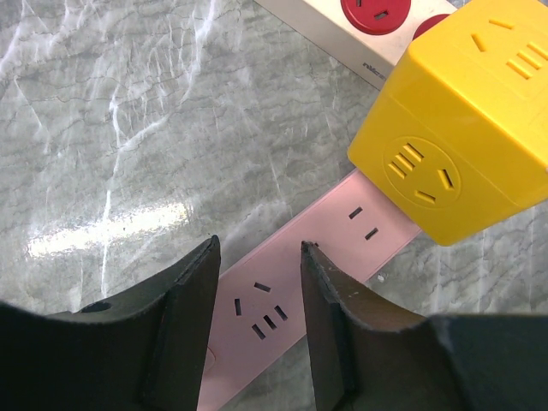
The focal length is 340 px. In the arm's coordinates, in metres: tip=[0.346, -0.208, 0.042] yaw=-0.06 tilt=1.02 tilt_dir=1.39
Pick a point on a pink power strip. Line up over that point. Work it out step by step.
Pink power strip: pixel (282, 292)
Where the gripper would land: (258, 247)
Error right in the image ≈ 0.012 m
Error up in the image ≈ -0.019 m
Image right, in the arm's axes = (cos(yaw), sin(yaw)) = (cos(-0.06), sin(-0.06)) = (0.998, -0.060)
Image up, in the arm's axes = (-sin(yaw), cos(yaw)) = (0.060, 0.998)
Move = error right × image right + error up × image up = 0.012 × (0.998, -0.060) + (-0.019) × (0.060, 0.998) = (0.011, -0.020) m
Target = tip + move = (0.346, -0.208) + (0.011, -0.020) = (0.357, -0.228) m
Length of the move = √(0.011² + (-0.020)²) = 0.023 m
Lined up before moving (within 0.02 m)? 0.023 ≥ 0.02, so no
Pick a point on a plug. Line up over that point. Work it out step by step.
Plug: pixel (462, 120)
Where the gripper would land: (258, 247)
Error right in the image ≈ 0.048 m
Error up in the image ≈ 0.036 m
Image right, in the arm's axes = (cos(yaw), sin(yaw)) = (cos(-0.06), sin(-0.06)) = (0.998, -0.060)
Image up, in the arm's axes = (-sin(yaw), cos(yaw)) = (0.060, 0.998)
Move = error right × image right + error up × image up = 0.048 × (0.998, -0.060) + 0.036 × (0.060, 0.998) = (0.050, 0.033) m
Target = tip + move = (0.346, -0.208) + (0.050, 0.033) = (0.396, -0.175) m
Length of the move = √(0.050² + 0.033²) = 0.060 m
Lined up before moving (within 0.02 m)? 0.060 ≥ 0.02, so no
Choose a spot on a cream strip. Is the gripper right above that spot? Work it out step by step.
Cream strip: pixel (377, 26)
Where the gripper would land: (258, 247)
Error right in the image ≈ 0.056 m
Error up in the image ≈ 0.111 m
Image right, in the arm's axes = (cos(yaw), sin(yaw)) = (cos(-0.06), sin(-0.06)) = (0.998, -0.060)
Image up, in the arm's axes = (-sin(yaw), cos(yaw)) = (0.060, 0.998)
Move = error right × image right + error up × image up = 0.056 × (0.998, -0.060) + 0.111 × (0.060, 0.998) = (0.063, 0.107) m
Target = tip + move = (0.346, -0.208) + (0.063, 0.107) = (0.409, -0.101) m
Length of the move = √(0.063² + 0.107²) = 0.124 m
Lined up (within 0.02 m)? 0.124 ≥ 0.02, so no
